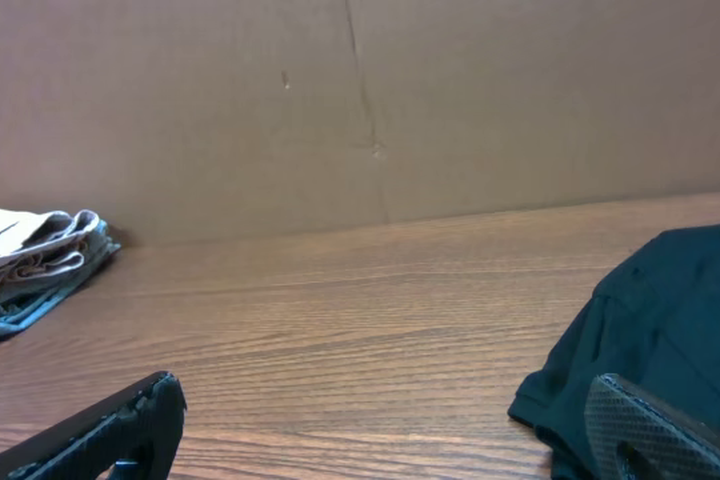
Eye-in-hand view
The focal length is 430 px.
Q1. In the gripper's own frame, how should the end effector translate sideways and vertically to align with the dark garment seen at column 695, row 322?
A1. 0.229 m to the right, 0.116 m down.

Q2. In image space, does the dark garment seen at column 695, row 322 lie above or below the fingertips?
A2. Above.

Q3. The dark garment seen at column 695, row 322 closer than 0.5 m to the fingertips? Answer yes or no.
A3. Yes.

